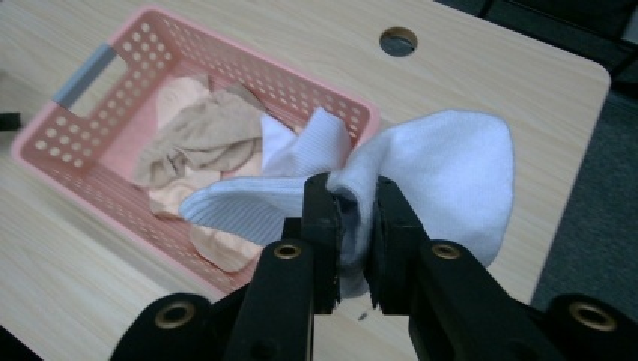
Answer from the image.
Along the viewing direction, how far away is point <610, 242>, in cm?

About 94.0 cm

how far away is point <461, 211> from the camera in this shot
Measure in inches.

About 5.4 in

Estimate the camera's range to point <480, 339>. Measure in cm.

About 4.7 cm

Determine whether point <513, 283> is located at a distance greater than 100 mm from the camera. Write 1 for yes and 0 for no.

1

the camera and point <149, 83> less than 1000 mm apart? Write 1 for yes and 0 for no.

1

